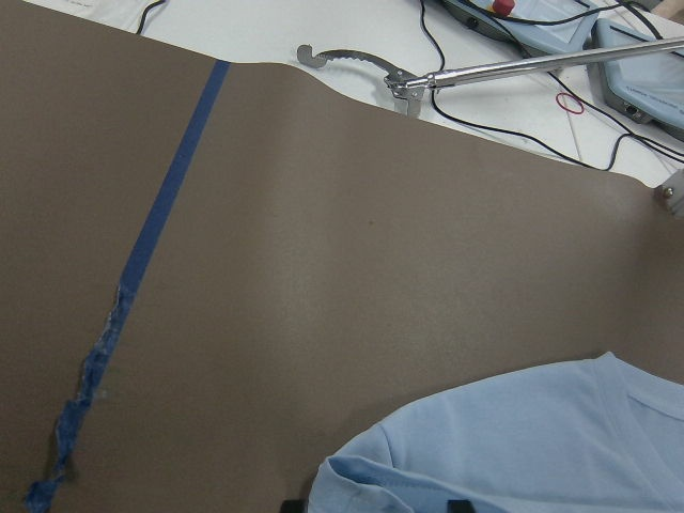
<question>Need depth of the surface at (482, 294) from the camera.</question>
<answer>~30.4 cm</answer>
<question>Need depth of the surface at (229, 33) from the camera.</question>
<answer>~56.1 cm</answer>
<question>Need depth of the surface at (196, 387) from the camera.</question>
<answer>~22.6 cm</answer>
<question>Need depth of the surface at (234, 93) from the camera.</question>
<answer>~34.4 cm</answer>
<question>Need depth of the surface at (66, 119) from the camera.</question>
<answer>~29.2 cm</answer>
